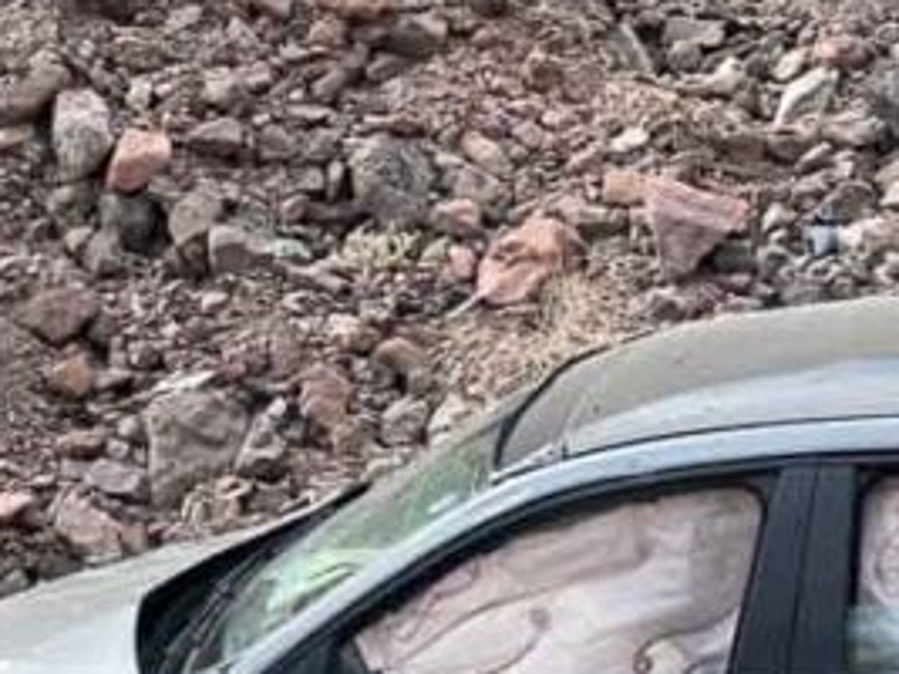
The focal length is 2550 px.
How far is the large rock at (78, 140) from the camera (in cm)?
957.0
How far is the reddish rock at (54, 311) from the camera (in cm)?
903.1
